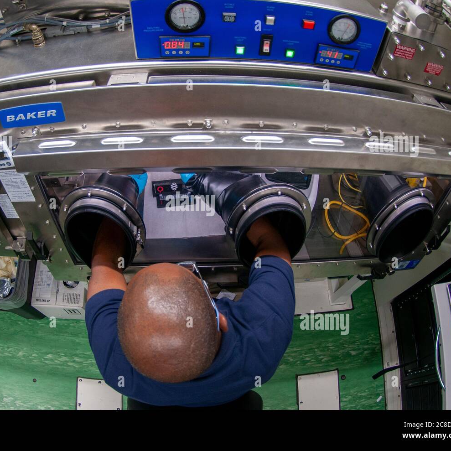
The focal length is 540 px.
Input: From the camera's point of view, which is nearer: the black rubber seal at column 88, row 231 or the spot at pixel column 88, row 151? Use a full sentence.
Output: The nearer to the camera, of the black rubber seal at column 88, row 231 and the spot at pixel column 88, row 151, is the spot at pixel column 88, row 151.
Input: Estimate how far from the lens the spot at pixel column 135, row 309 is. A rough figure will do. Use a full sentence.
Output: Relative to the camera, the spot at pixel column 135, row 309 sits at a depth of 4 ft.
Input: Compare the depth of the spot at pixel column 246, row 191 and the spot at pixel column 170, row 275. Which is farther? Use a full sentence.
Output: Of the spot at pixel column 246, row 191 and the spot at pixel column 170, row 275, the one sitting further away is the spot at pixel column 246, row 191.
